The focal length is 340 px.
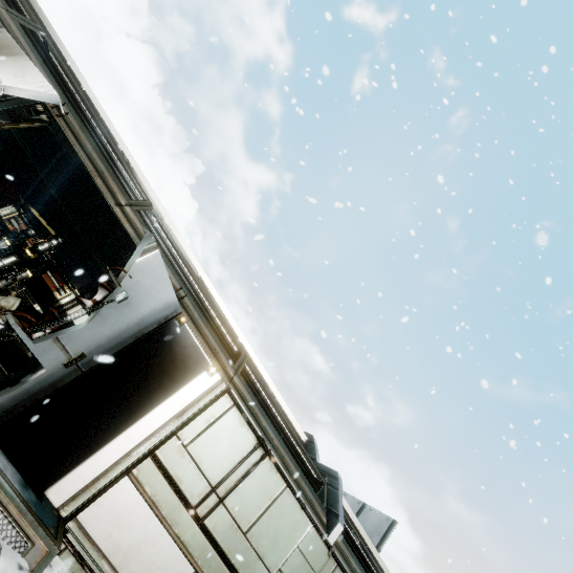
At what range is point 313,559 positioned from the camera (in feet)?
19.5

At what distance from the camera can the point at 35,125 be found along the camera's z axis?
5.21 m

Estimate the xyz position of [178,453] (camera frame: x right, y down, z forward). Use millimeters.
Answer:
(-1648, 2522, 5113)

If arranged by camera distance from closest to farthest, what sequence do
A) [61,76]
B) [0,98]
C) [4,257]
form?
[0,98] → [61,76] → [4,257]

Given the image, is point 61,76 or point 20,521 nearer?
point 20,521

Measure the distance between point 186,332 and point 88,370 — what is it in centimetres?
148

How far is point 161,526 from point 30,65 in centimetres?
668

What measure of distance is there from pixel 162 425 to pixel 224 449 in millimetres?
1067

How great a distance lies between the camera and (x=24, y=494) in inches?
151

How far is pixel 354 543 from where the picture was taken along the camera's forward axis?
8.33 meters

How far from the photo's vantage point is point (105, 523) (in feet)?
14.9

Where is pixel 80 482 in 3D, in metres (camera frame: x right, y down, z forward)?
(-2.81, 2.65, 4.58)

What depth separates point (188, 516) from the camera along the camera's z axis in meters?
5.04

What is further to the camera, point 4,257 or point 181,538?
point 4,257

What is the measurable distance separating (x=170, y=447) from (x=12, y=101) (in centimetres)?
559

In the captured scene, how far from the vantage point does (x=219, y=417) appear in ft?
18.1

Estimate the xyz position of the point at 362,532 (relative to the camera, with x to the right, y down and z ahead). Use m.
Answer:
(2.29, 7.42, 10.19)

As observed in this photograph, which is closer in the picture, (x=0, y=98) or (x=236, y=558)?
(x=0, y=98)

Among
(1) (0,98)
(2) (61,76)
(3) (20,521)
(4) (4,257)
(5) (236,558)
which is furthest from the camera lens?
(4) (4,257)

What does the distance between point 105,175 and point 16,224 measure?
859 cm

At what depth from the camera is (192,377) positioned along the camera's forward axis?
5.53 meters

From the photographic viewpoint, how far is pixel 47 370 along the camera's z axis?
4.33 metres

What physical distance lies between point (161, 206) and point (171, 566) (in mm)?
7375
